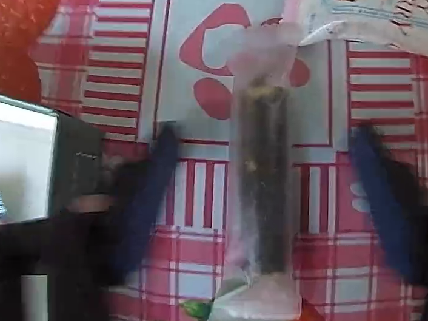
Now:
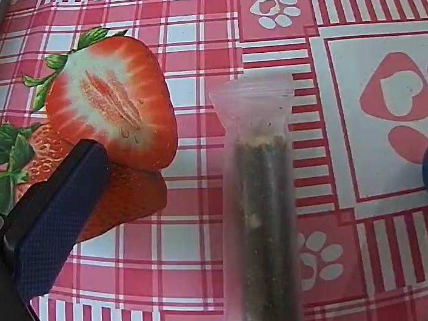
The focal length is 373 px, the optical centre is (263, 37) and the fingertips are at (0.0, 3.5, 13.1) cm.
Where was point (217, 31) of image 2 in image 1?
[391, 287]
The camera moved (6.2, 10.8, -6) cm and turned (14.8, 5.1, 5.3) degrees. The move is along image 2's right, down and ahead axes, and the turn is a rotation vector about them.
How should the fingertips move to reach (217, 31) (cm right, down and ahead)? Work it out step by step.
Match in image 1: (391, 287)
Lens distortion: too large to triangulate
Estimated depth ~ 14.1 cm
Right of the camera = (x - centre x) * depth / focal length = (217 - 263) * 14.1 / 373 = -1.7 cm
Down from the camera = (y - centre y) * depth / focal length = (31 - 37) * 14.1 / 373 = -0.2 cm
Offset = (right, down, depth) - fingertips = (-1.7, -0.2, 14.1) - (0.0, 3.5, 13.1) = (-1.7, -3.7, 1.0) cm
Between the fingers? no
